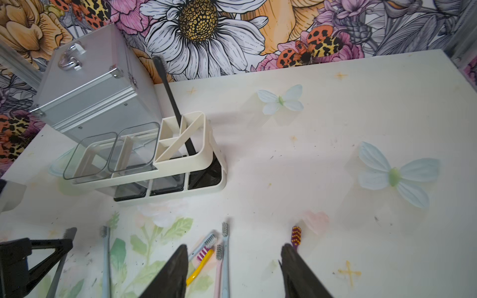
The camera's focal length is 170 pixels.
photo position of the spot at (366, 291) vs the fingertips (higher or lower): lower
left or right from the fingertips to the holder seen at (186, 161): left
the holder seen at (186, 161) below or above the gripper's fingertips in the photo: above
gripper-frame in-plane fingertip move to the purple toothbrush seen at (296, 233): right by 0.088 m, down by 0.113 m
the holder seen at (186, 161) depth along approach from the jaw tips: 0.132 m
